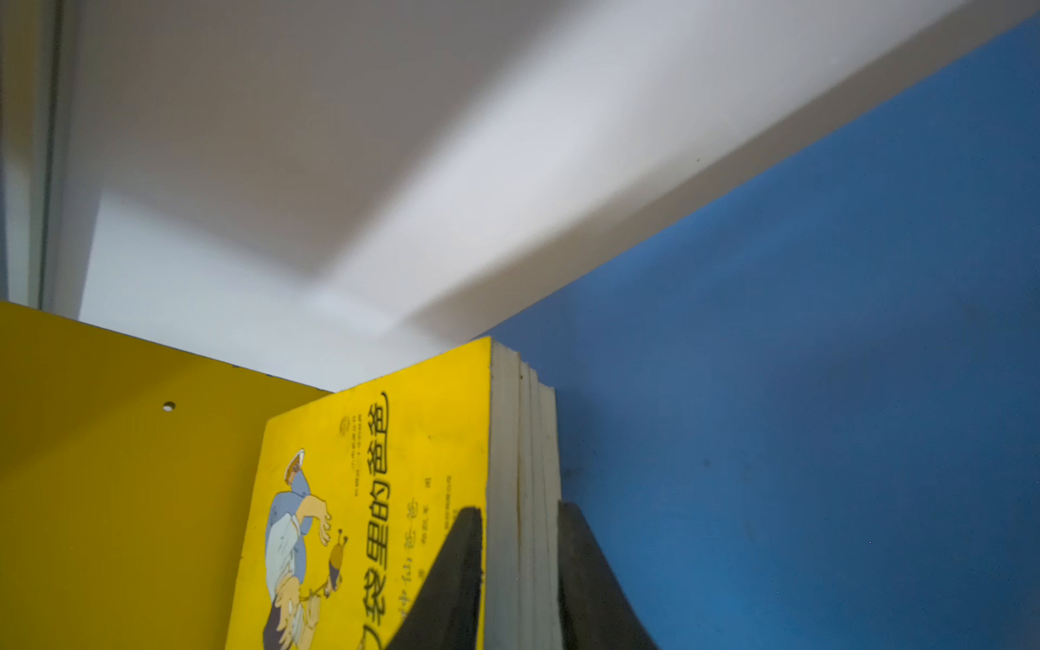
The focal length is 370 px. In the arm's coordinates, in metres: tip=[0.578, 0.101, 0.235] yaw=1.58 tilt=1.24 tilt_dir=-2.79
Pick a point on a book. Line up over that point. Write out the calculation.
Book: at (439, 439)
Going straight down, the gripper lands at: (640, 545)
Offset right in the image ≈ -0.040 m
Offset up in the image ≈ 0.030 m
Image right, in the arm's axes = (cos(yaw), sin(yaw)) = (cos(1.58), sin(1.58)) = (-0.009, 1.000)
Image up, in the arm's axes = (-sin(yaw), cos(yaw)) = (-1.000, -0.009)
Move = offset right × image right + offset up × image up = -0.040 × (-0.009, 1.000) + 0.030 × (-1.000, -0.009) = (-0.030, -0.040) m
Goal = tip + move = (0.578, 0.101) + (-0.030, -0.040) = (0.548, 0.061) m
Distance to move = √((-0.030)² + (-0.040)²) = 0.050 m
Already lined up (within 0.02 m)? 0.050 ≥ 0.02, so no
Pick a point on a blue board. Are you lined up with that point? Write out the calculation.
Blue board: at (792, 366)
Going straight down, the gripper lands at: (640, 545)
Offset right in the image ≈ 0.066 m
Offset up in the image ≈ 0.042 m
Image right, in the arm's axes = (cos(yaw), sin(yaw)) = (cos(1.58), sin(1.58)) = (-0.009, 1.000)
Image up, in the arm's axes = (-sin(yaw), cos(yaw)) = (-1.000, -0.009)
Move = offset right × image right + offset up × image up = 0.066 × (-0.009, 1.000) + 0.042 × (-1.000, -0.009) = (-0.043, 0.066) m
Goal = tip + move = (0.578, 0.101) + (-0.043, 0.066) = (0.535, 0.167) m
Distance to move = √((-0.043)² + 0.066²) = 0.079 m
Lined up (within 0.02 m)? 0.079 ≥ 0.02, so no
